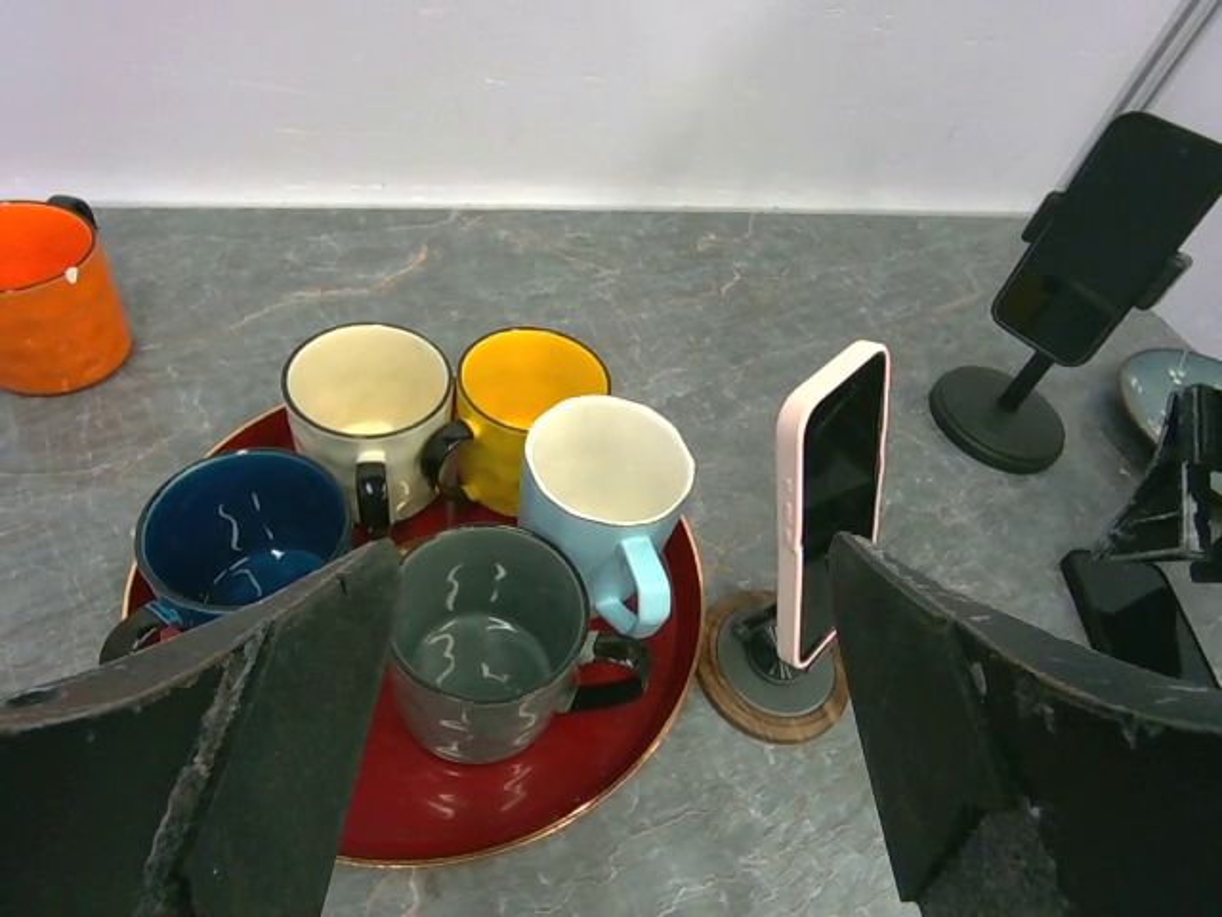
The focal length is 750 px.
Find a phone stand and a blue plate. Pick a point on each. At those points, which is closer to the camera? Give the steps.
Phone stand: at (783, 705), depth ~ 41.0 cm
Blue plate: at (1152, 373), depth ~ 69.3 cm
Comparison: 41.0 < 69.3
Answer: phone stand
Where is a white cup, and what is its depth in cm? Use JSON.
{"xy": [367, 390], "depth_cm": 44.6}
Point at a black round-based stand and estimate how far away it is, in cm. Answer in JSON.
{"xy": [990, 411], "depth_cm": 60.7}
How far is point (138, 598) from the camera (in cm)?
36.9
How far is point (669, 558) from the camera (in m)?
0.456
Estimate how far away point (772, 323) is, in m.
0.656
